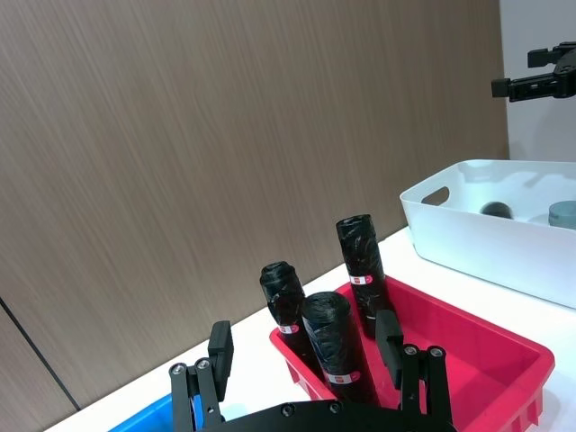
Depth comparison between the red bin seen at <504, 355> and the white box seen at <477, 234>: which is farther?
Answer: The white box
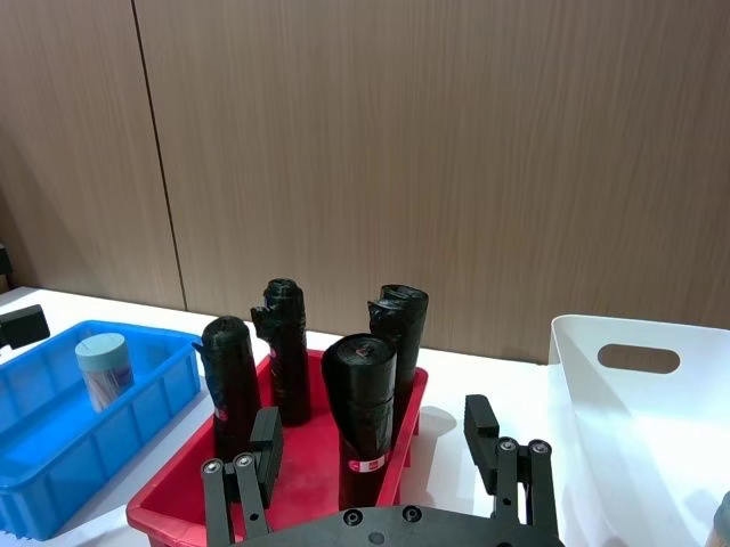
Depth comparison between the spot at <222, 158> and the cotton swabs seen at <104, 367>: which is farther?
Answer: The spot at <222, 158>
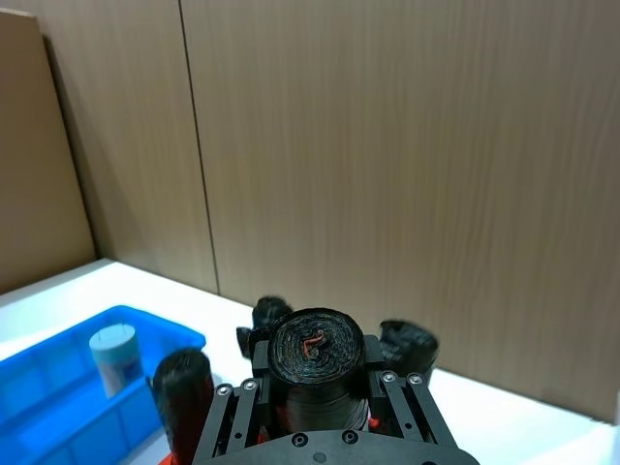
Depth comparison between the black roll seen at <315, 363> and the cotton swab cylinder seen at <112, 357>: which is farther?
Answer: The cotton swab cylinder
